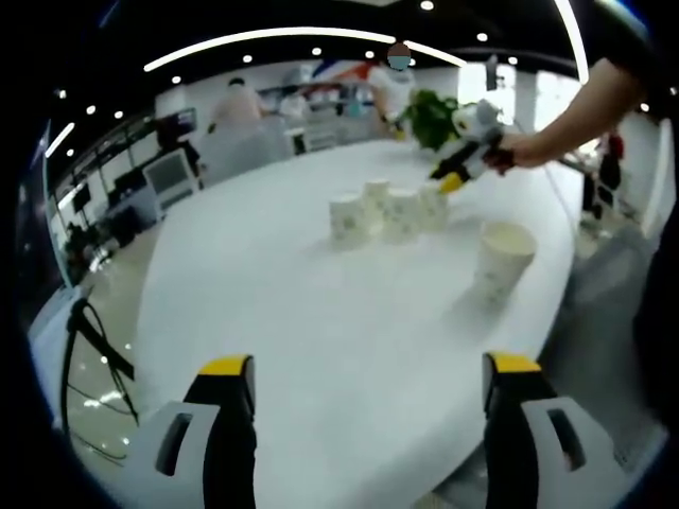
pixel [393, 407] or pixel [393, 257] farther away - pixel [393, 257]
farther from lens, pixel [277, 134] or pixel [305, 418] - pixel [277, 134]
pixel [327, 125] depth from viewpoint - 2476 millimeters
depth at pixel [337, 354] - 228 millimeters
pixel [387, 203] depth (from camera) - 354 millimeters
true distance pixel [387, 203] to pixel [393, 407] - 290 millimeters
